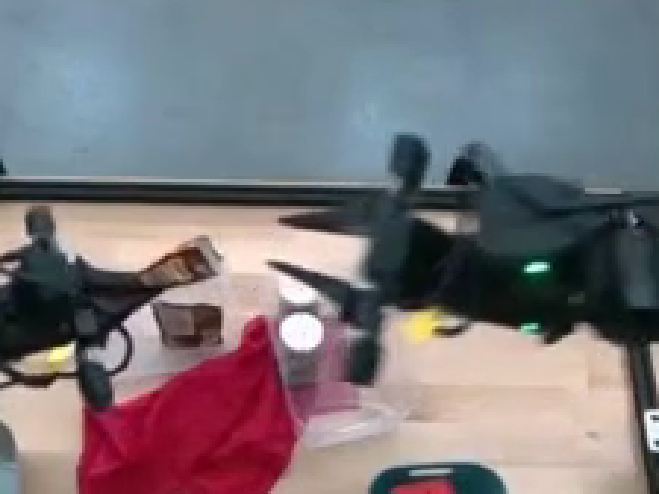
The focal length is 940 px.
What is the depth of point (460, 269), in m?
0.638
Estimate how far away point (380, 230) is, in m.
0.604
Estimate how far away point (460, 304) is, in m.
0.644
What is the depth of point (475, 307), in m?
0.642
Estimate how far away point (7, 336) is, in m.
0.750
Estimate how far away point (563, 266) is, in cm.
57.9
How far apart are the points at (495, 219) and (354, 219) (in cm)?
12.6
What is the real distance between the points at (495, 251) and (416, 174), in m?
0.108
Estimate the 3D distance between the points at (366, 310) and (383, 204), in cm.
7.7
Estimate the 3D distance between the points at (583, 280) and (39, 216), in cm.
43.7
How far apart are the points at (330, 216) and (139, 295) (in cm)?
20.0
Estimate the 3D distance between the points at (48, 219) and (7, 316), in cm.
9.1
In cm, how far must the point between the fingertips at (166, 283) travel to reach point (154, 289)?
1.6
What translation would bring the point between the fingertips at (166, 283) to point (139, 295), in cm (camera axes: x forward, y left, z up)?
-1.8, 2.1, -1.1
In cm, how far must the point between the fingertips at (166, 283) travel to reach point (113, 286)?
4.9
